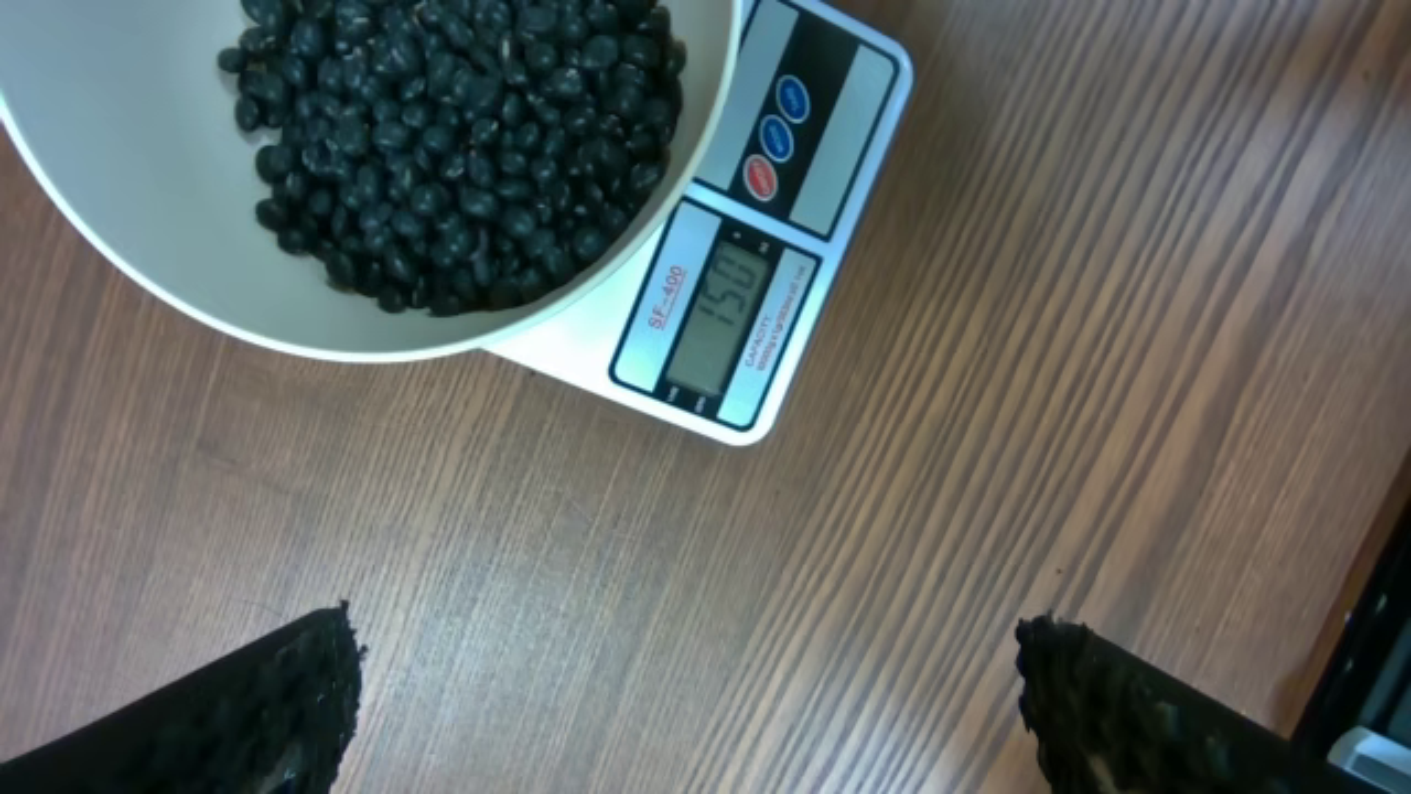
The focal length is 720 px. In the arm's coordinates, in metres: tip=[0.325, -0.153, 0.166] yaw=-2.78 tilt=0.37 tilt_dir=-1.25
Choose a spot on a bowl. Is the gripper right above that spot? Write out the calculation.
Bowl: pixel (115, 89)
Going straight down, the gripper lands at: (696, 445)
Error right in the image: about -0.150 m
Error up in the image: about 0.103 m
Image right, in the arm's axes = (cos(yaw), sin(yaw)) = (cos(-2.78), sin(-2.78)) = (-0.935, -0.354)
Image up, in the arm's axes = (-sin(yaw), cos(yaw)) = (0.354, -0.935)
Move = error right * image right + error up * image up = -0.150 * (-0.935, -0.354) + 0.103 * (0.354, -0.935) = (0.177, -0.043) m
Target = tip + move = (0.325, -0.153) + (0.177, -0.043) = (0.502, -0.196) m
Distance to move = sqrt(0.177^2 + (-0.043)^2) = 0.182 m
Lined up (within 0.02 m)? 0.182 >= 0.02, so no
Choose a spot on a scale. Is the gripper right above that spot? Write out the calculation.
Scale: pixel (713, 301)
Going straight down, the gripper lands at: (696, 445)
Error right in the image: about 0.005 m
Error up in the image: about 0.054 m
Image right, in the arm's axes = (cos(yaw), sin(yaw)) = (cos(-2.78), sin(-2.78)) = (-0.935, -0.354)
Image up, in the arm's axes = (-sin(yaw), cos(yaw)) = (0.354, -0.935)
Move = error right * image right + error up * image up = 0.005 * (-0.935, -0.354) + 0.054 * (0.354, -0.935) = (0.014, -0.052) m
Target = tip + move = (0.325, -0.153) + (0.014, -0.052) = (0.339, -0.205) m
Distance to move = sqrt(0.014^2 + (-0.052)^2) = 0.054 m
Lined up (within 0.02 m)? 0.054 >= 0.02, so no
